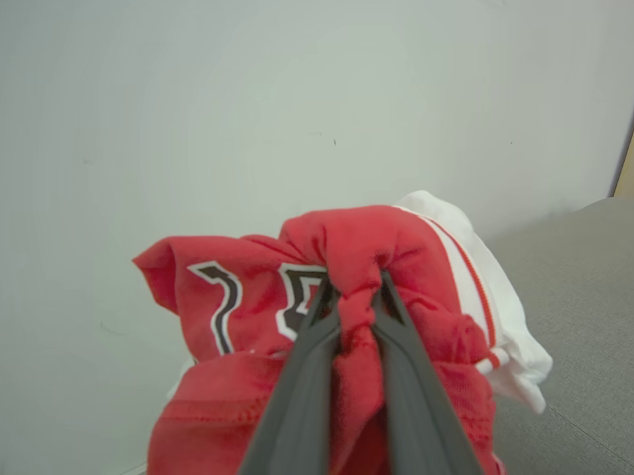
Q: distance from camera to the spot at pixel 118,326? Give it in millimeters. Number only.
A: 509
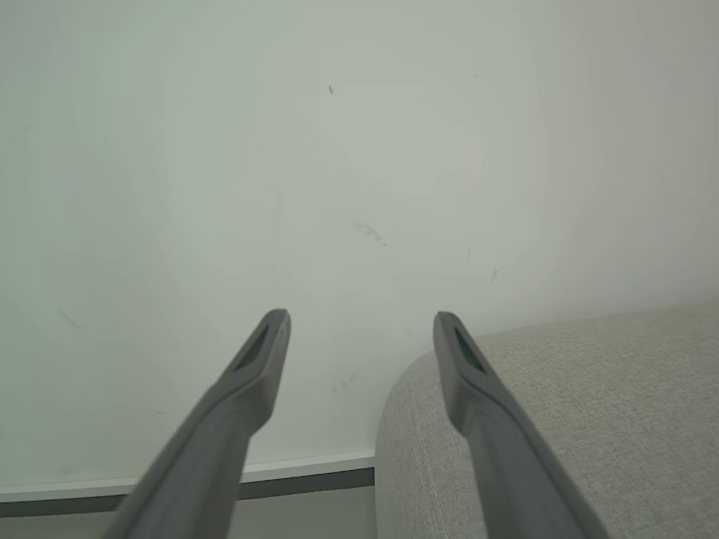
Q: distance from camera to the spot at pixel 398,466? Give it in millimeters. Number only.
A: 268
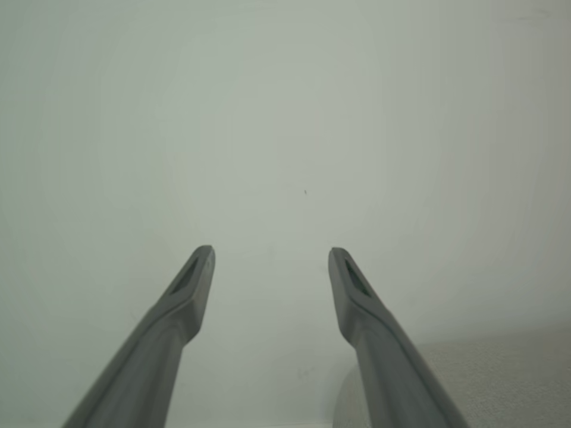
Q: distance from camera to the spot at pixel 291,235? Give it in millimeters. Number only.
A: 572
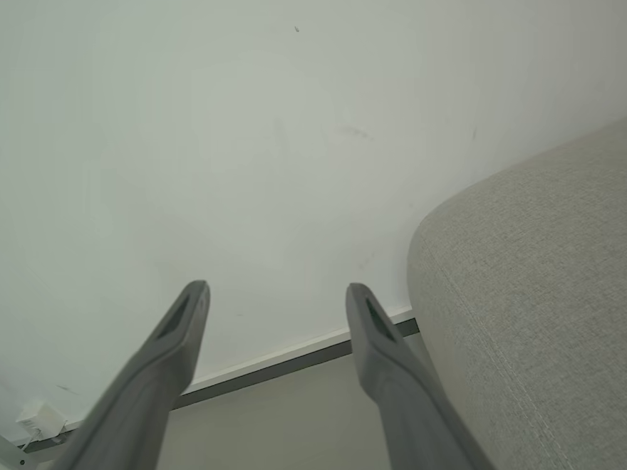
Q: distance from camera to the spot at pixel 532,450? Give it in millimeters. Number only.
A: 215
